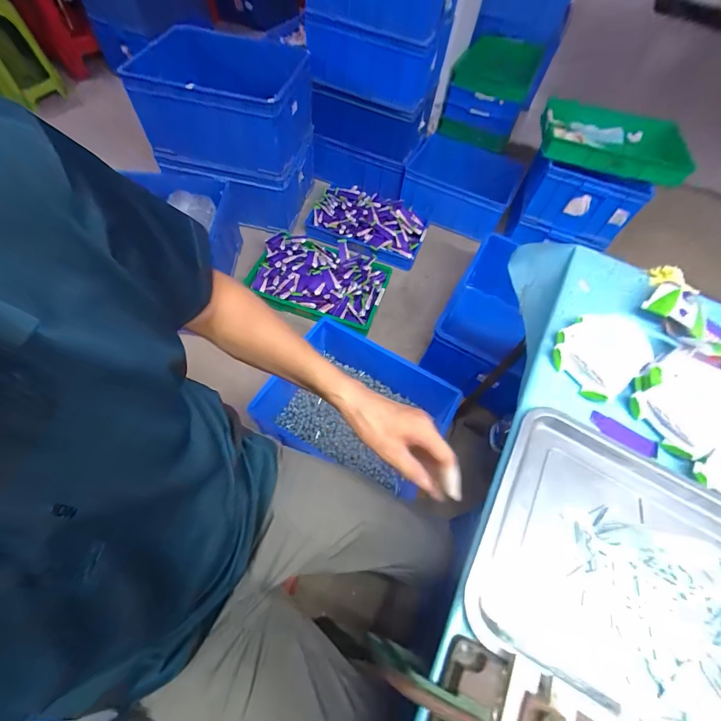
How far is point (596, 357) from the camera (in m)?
0.489
